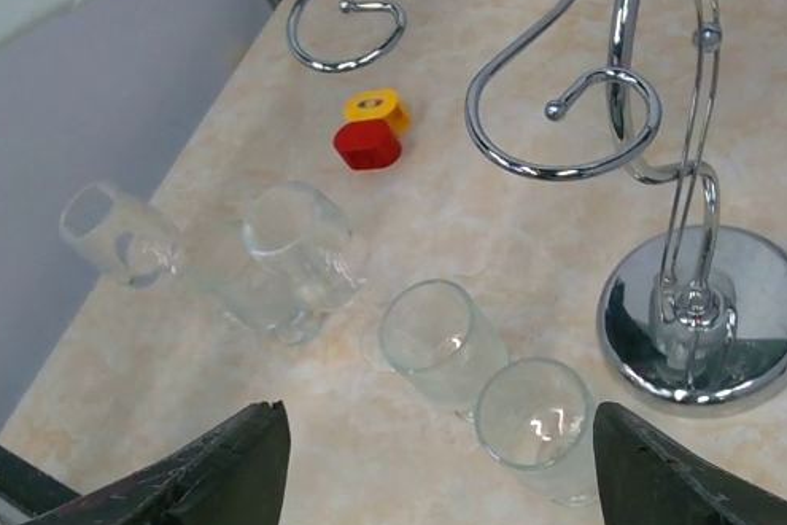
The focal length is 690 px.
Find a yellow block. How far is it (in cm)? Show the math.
Location: (376, 105)
Opposite edges: (351, 100), (409, 116)
Apparent span = √((409 - 351)² + (116 - 100)²) = 60 px
True span ≈ 6.5 cm
Depth = focal length · true span / apparent span = 690 · 6.5 / 60 = 74.8 cm
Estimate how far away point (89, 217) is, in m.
0.539
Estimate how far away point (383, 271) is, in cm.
63.1
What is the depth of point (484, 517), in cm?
48.9
